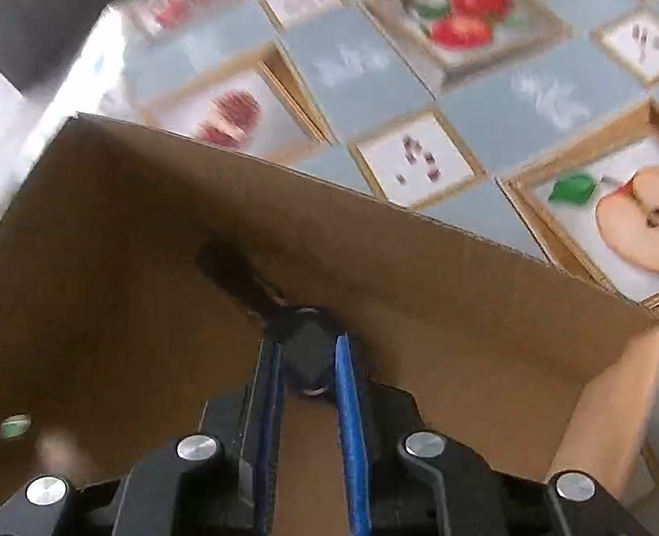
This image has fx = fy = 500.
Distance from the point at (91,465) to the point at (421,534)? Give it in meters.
Approximately 0.267 metres
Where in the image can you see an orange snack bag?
Not in the image
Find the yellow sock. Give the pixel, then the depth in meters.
Yellow sock not visible
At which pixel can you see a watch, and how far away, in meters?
(305,345), 0.251 metres
